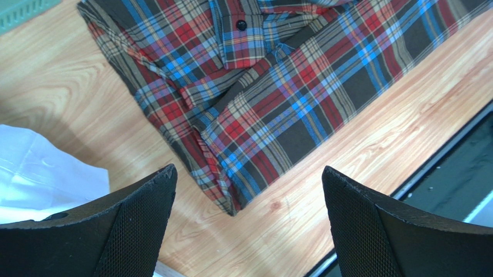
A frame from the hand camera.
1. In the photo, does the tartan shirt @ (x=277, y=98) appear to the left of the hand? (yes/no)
No.
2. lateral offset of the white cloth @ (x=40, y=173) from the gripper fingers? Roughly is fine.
Left 159 mm.
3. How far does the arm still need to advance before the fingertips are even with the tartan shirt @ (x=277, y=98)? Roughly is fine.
~162 mm.
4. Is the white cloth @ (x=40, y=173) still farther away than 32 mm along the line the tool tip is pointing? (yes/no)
No.
